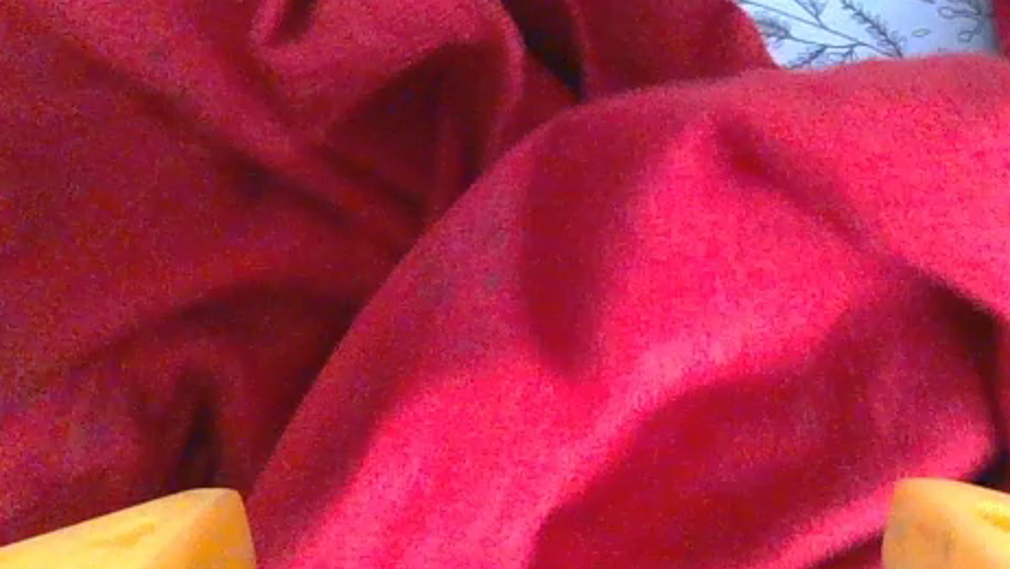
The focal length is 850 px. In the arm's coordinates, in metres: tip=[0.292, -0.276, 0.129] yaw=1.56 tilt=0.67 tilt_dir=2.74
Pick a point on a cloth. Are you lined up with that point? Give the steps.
Cloth: pixel (304, 165)
Where the gripper would land, going straight down: (491, 473)
Error right in the picture ≈ -0.030 m
Error up in the picture ≈ 0.057 m
Picture right, in the arm's axes = (cos(yaw), sin(yaw)) = (cos(1.56), sin(1.56)) = (0.011, 1.000)
Picture up, in the arm's axes = (-sin(yaw), cos(yaw)) = (-1.000, 0.011)
Move = error right · picture right + error up · picture up = -0.030 · (0.011, 1.000) + 0.057 · (-1.000, 0.011) = (-0.057, -0.029) m
Target = tip + move = (0.292, -0.276) + (-0.057, -0.029) = (0.235, -0.305) m
Length of the move = √((-0.057)² + (-0.029)²) = 0.064 m
Lined up (within 0.02 m)? 0.064 ≥ 0.02, so no
